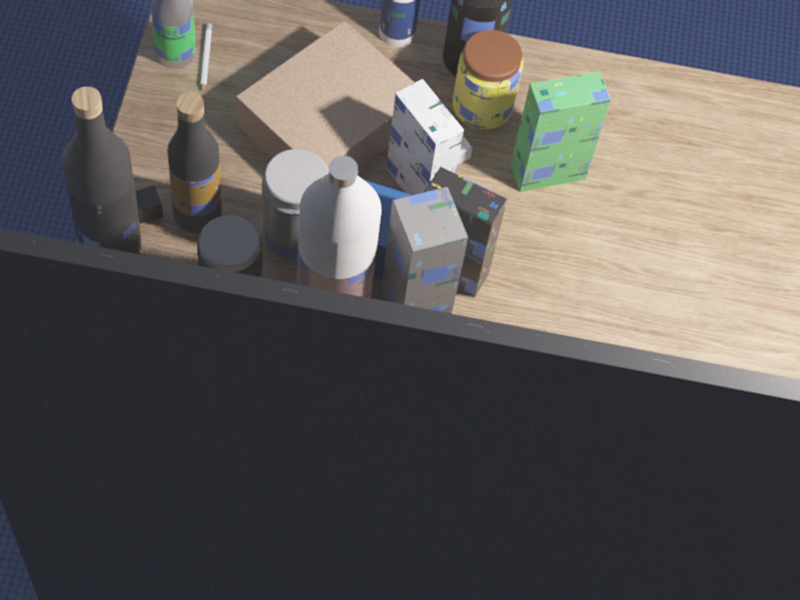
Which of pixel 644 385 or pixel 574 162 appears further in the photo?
pixel 574 162

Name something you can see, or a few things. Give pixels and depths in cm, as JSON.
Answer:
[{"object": "jar", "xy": [286, 197], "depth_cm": 186.3}]

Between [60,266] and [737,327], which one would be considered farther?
[737,327]

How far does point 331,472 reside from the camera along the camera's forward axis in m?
1.632

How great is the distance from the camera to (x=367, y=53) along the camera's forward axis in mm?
2057

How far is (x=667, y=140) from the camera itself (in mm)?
2103

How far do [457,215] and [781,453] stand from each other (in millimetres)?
509

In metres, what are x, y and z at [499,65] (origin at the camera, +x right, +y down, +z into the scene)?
(0.123, -0.291, 1.998)

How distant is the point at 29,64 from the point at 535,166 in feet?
4.391

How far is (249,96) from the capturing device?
201.1 centimetres

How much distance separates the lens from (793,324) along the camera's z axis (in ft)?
6.503

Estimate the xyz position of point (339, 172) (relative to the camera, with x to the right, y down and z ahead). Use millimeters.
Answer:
(-63, -132, 1670)

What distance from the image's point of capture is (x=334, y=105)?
2014 millimetres

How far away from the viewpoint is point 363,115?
2.010 meters

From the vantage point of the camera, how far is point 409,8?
81.79 inches

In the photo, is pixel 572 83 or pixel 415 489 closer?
pixel 415 489

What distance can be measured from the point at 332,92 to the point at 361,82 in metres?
0.040

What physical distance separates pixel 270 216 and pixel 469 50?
335 mm
